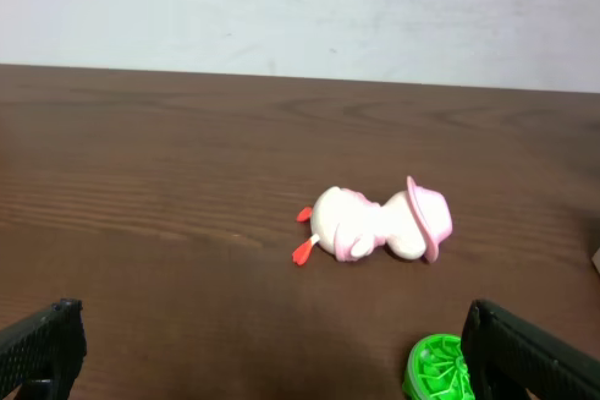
[request] If the pink duck toy at x=356, y=224 is the target, is a rightward correction in the camera view the wrong move?
[reply] no
[request] Does a rightward nudge carry the green round toy at x=438, y=373 toward the centre or away from the centre of the image?
[reply] away from the centre
[request] If only the left half of the picture were blacked out, would the green round toy at x=438, y=373 be mostly blacked out too?
[reply] no
